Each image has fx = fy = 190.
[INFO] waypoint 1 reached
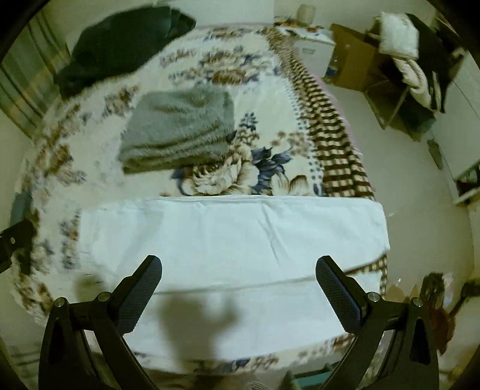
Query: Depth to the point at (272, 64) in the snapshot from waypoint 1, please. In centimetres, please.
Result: 57.7 centimeters
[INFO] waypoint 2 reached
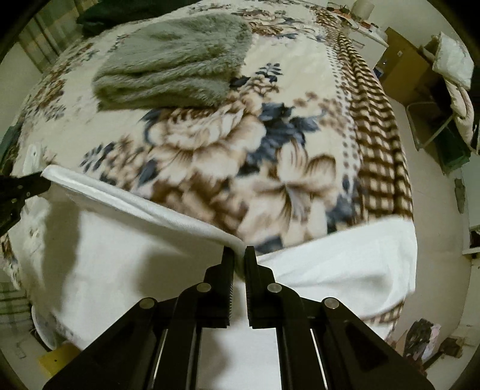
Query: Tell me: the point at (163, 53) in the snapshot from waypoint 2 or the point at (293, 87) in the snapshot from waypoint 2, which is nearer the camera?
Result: the point at (163, 53) in the snapshot from waypoint 2
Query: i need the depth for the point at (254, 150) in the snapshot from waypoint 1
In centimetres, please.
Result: 41.9 centimeters
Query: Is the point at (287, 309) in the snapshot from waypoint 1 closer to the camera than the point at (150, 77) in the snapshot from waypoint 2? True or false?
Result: false
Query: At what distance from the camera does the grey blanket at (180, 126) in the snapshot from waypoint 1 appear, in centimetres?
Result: 35.1 centimeters
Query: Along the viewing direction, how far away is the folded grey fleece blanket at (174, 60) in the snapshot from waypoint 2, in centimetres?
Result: 15.4 centimeters
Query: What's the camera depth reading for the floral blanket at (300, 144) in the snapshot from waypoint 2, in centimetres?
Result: 16.7 centimeters
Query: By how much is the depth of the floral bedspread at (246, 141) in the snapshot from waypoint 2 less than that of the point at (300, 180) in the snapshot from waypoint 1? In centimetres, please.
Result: 22.2 centimeters
